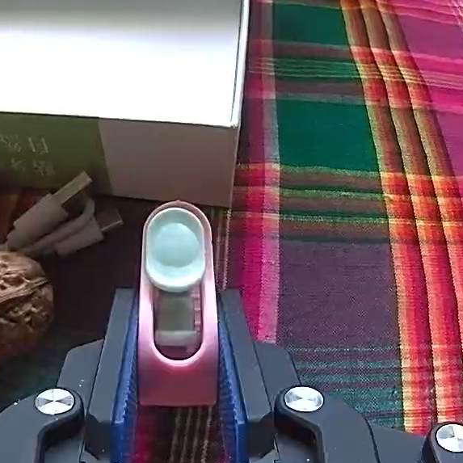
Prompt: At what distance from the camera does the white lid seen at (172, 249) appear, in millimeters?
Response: 118 millimeters

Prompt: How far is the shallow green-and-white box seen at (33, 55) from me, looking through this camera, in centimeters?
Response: 21.2 centimeters

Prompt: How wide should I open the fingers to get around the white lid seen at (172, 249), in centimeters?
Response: 1.4 centimeters

